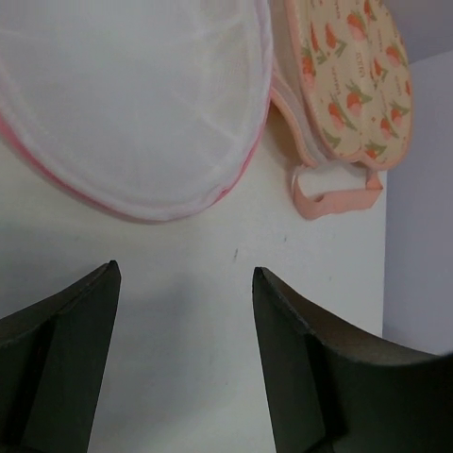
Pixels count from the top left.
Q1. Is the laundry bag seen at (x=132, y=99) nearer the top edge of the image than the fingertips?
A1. yes

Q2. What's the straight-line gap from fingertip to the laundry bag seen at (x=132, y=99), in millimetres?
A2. 84

